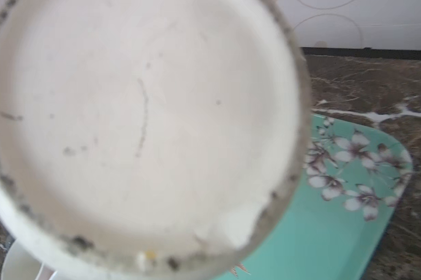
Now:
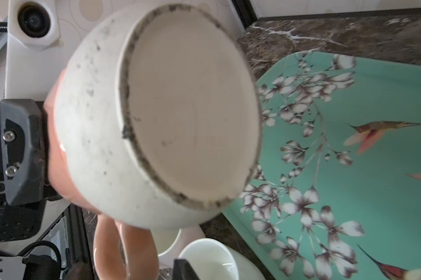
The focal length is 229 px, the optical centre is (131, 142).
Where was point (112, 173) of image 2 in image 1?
moved
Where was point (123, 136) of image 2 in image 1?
moved
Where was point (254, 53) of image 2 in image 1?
hidden
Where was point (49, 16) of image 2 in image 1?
moved
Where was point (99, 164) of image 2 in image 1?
moved
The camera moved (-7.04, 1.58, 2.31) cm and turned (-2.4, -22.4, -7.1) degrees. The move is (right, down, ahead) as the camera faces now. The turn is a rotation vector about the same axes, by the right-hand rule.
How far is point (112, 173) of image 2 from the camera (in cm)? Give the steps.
In image 1: it moved, so can't triangulate
Estimated depth ≈ 6.8 cm
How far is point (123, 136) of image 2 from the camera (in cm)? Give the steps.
In image 1: it moved, so can't triangulate
Estimated depth ≈ 6.3 cm
